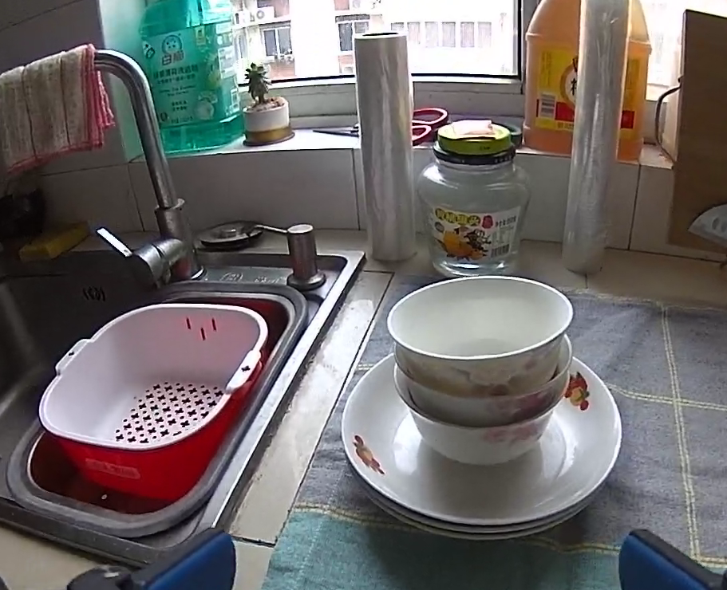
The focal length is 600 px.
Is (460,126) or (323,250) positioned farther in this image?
(323,250)

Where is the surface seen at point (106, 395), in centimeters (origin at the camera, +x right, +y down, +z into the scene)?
(-26.7, 9.5, 57.0)

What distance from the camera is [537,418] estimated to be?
0.33 m

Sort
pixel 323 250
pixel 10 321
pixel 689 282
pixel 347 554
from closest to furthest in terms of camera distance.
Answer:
pixel 347 554 < pixel 689 282 < pixel 323 250 < pixel 10 321

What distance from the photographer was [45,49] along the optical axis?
706mm

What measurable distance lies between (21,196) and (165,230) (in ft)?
1.14

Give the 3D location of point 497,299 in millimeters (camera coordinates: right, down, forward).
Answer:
(87, 2, 385)

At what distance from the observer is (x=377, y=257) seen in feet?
2.19

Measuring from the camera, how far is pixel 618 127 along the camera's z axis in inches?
21.23

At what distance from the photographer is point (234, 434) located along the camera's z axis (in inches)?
17.61

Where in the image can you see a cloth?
(52, 105)

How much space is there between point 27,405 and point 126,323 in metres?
0.34

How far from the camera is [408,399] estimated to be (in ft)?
1.13

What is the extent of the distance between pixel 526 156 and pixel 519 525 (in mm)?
452

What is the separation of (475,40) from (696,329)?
0.47 metres

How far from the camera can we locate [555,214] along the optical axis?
661mm

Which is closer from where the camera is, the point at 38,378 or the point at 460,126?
the point at 460,126

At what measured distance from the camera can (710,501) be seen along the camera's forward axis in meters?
0.34
